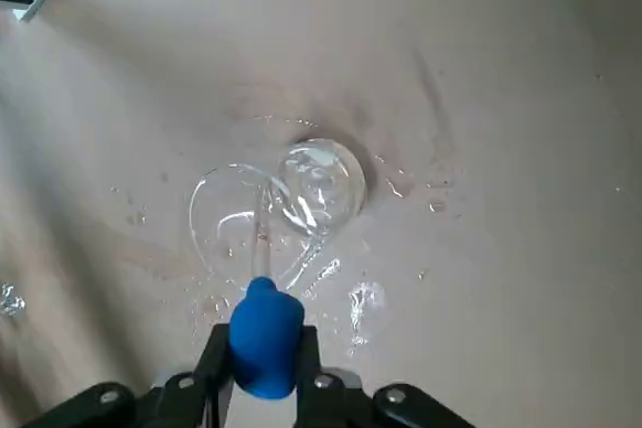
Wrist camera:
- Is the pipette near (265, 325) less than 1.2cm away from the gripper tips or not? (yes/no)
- No.
